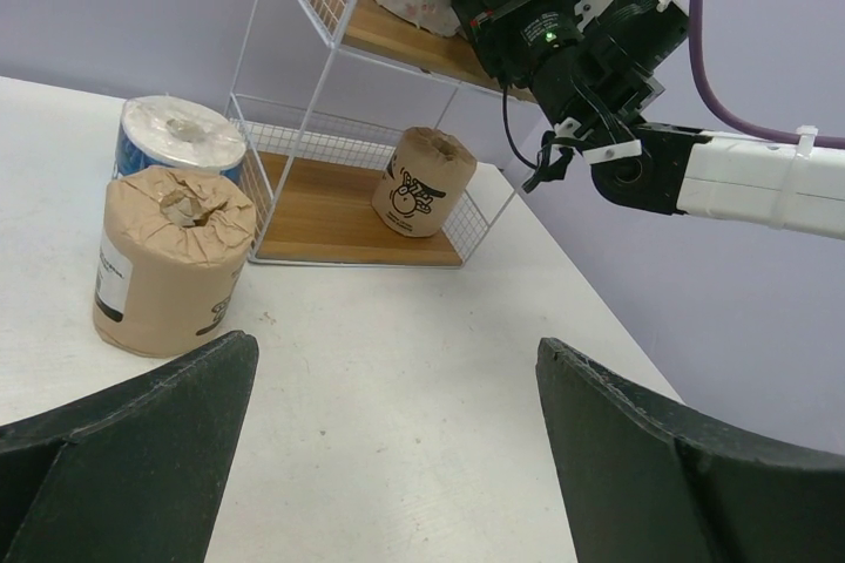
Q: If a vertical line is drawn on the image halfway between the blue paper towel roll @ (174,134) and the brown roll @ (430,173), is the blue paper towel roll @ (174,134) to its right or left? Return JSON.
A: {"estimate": "left"}
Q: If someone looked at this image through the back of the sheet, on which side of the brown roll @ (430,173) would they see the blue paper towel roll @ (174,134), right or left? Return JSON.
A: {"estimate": "right"}
